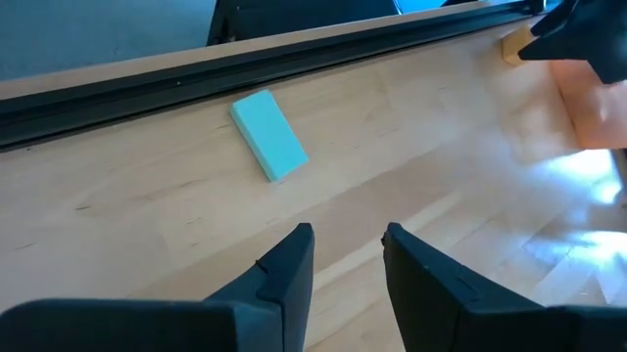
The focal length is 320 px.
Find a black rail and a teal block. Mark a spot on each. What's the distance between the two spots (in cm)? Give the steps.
Black rail: at (295, 59), depth ≈ 24.0 cm
Teal block: at (269, 150), depth ≈ 22.4 cm
Gap across the image ≈ 7.2 cm
Depth gap = 24.0 - 22.4 = 1.6 cm
Distance = √(gap across the image² + depth gap²) = √(7.2² + 1.6²) = 7.4 cm
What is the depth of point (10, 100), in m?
0.16
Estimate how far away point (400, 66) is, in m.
0.31
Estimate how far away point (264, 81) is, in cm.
23.6
